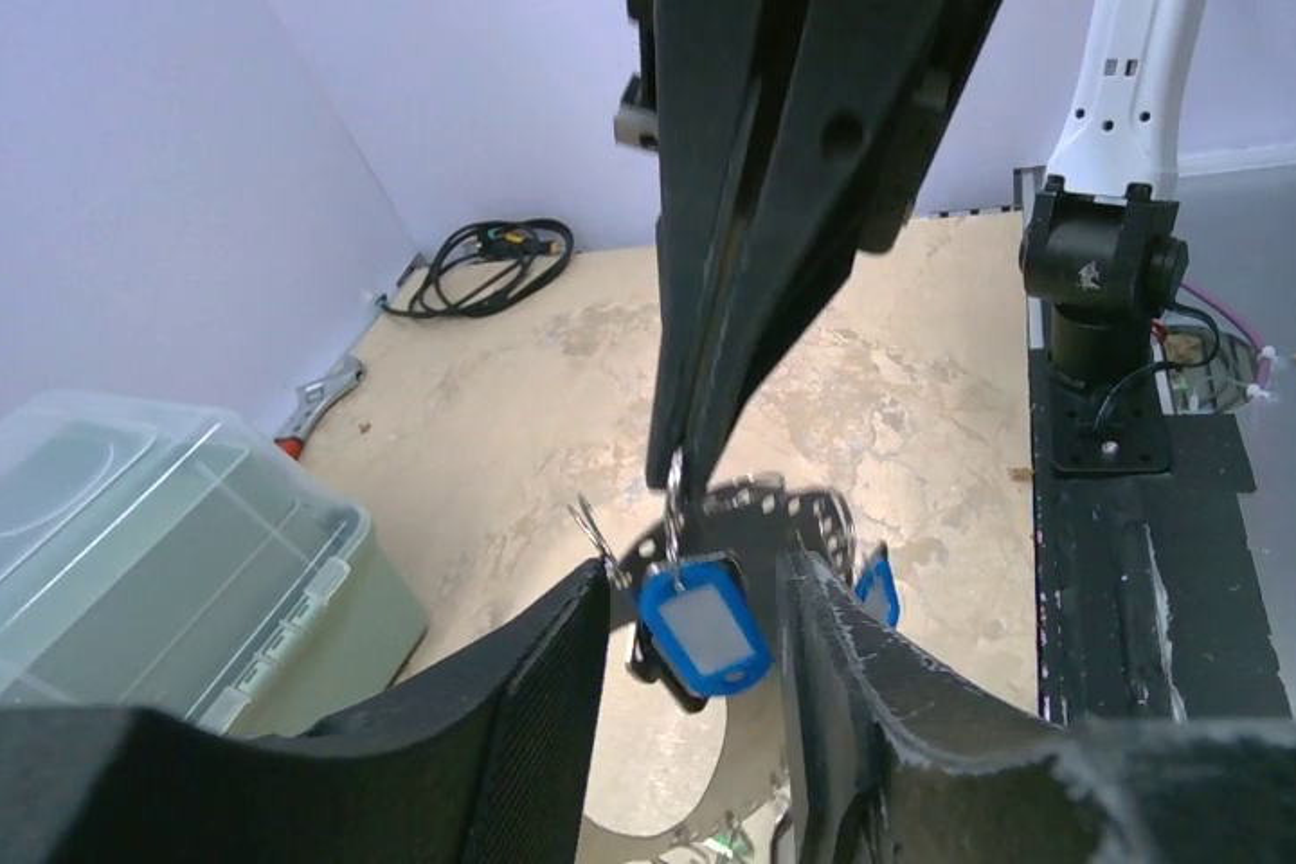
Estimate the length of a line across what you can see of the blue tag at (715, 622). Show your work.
Real size: about 2.3 cm
Edge pixels: (658, 647), (747, 609)
Size in the image = sqrt((747 - 658)^2 + (647 - 609)^2) = 97 px
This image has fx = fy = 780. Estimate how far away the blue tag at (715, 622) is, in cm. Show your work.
Depth = focal length * real size / size in the image = 780 * 2.3 / 97 = 18.5 cm
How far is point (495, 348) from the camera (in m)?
0.781
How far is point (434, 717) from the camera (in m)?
0.076
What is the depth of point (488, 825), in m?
0.072
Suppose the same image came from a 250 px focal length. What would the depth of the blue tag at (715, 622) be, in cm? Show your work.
Depth = focal length * real size / size in the image = 250 * 2.3 / 97 = 5.9 cm
